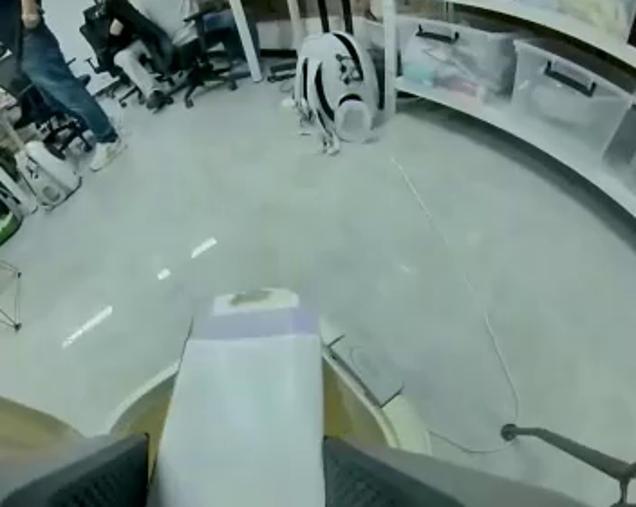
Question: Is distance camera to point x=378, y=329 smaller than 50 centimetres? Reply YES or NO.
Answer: NO

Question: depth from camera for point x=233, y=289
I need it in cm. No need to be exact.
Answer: ~74 centimetres

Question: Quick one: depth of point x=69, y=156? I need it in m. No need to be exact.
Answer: ~1.73 metres

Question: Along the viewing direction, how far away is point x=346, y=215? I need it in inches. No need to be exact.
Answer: ~36 inches

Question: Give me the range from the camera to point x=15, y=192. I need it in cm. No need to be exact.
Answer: ~112 centimetres

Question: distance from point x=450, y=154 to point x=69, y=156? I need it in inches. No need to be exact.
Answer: ~109 inches

